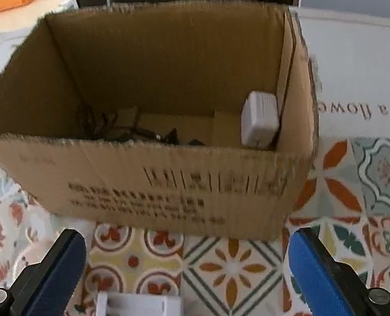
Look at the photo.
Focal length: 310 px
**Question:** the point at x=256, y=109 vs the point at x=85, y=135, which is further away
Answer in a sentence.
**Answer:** It's the point at x=85, y=135.

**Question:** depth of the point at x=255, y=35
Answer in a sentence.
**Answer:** It's 10.0 inches away.

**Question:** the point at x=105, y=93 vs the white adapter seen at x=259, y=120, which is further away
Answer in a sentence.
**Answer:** The point at x=105, y=93 lies farther out.

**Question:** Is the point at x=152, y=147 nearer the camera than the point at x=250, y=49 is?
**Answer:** yes

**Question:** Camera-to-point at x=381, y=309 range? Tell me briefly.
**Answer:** Close to 2.6 inches.

